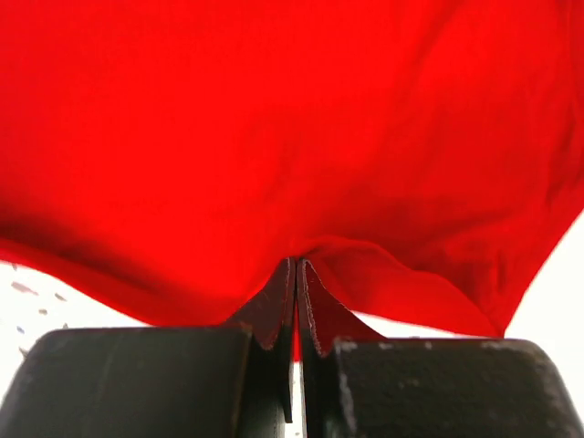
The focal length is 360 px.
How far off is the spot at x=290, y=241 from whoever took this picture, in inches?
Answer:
9.7 inches
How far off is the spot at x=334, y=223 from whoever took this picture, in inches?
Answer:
9.4 inches
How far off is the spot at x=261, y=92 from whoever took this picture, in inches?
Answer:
8.4 inches
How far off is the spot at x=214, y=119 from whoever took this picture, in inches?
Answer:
8.8 inches
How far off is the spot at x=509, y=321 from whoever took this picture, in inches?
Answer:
9.2 inches
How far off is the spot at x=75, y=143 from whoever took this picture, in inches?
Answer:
9.6 inches
